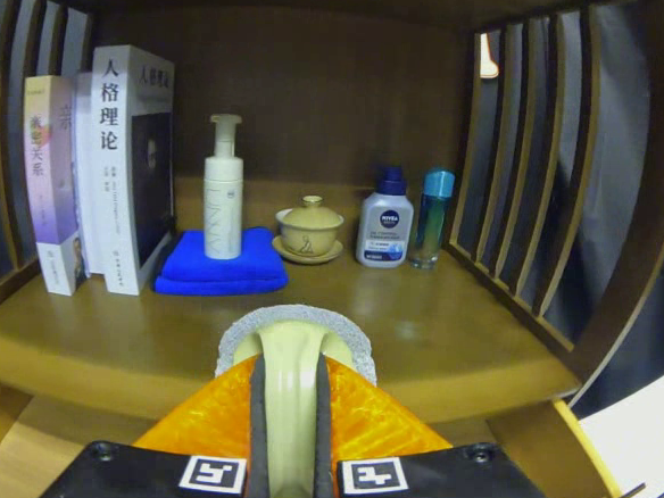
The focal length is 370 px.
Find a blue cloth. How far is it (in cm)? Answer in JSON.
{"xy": [193, 274], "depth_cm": 33.9}
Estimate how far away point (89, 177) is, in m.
0.303
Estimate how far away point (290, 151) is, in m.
0.464
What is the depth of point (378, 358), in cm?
26.5
